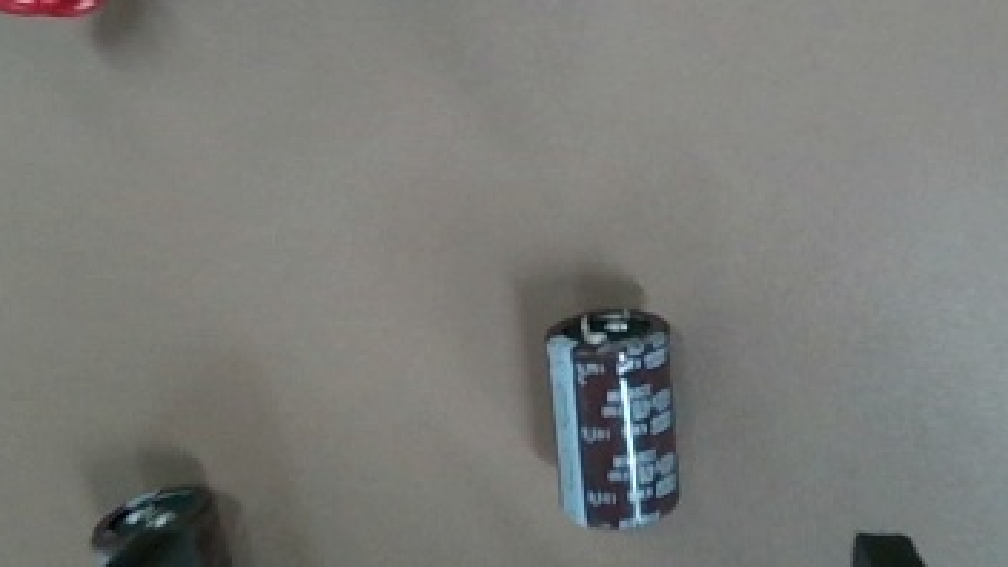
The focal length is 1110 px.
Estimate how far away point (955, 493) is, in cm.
29.3
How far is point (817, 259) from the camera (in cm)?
28.2
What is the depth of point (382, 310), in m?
0.285
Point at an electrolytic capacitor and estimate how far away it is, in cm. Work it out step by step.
Position in the image: (605, 359)
Edges: (606, 313), (622, 527)
Apparent size = √((622 − 606)² + (527 − 313)²) = 215 px
Physical size ≈ 5.1 cm
Depth = focal length × physical size / apparent size = 1110 × 5.1 / 215 = 26.3 cm
